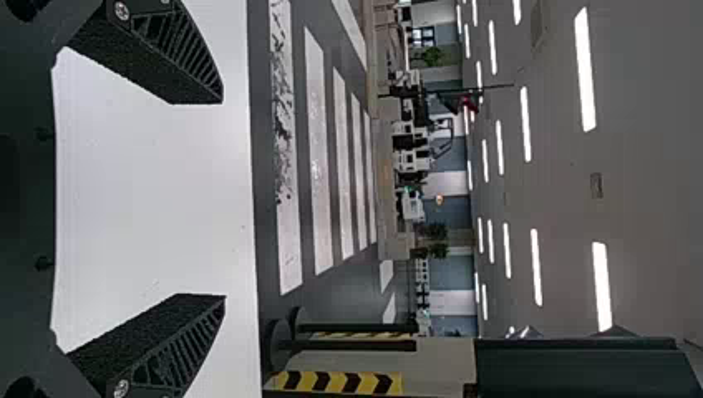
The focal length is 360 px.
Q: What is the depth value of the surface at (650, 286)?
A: 283.2 cm or so.
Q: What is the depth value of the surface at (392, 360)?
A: 239.7 cm or so.
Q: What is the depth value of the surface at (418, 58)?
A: 1393.5 cm or so.
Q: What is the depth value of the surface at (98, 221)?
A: 31.7 cm or so.
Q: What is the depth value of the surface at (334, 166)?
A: 395.3 cm or so.
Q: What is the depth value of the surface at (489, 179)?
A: 994.9 cm or so.
